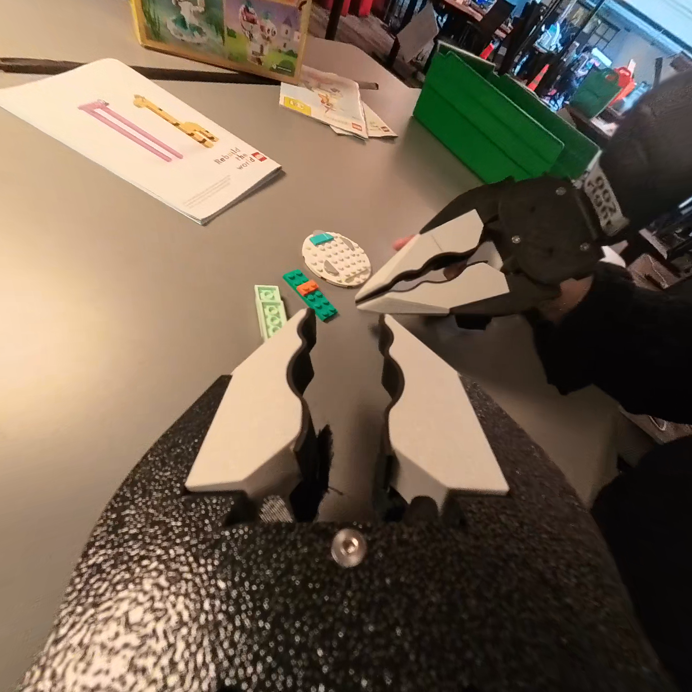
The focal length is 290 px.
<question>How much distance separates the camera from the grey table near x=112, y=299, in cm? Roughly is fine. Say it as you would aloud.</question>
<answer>Seventeen centimetres.</answer>
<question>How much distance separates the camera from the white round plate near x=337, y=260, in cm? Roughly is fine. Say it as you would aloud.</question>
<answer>Twenty-five centimetres.</answer>
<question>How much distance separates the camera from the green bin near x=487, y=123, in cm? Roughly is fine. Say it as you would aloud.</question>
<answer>Forty-seven centimetres.</answer>
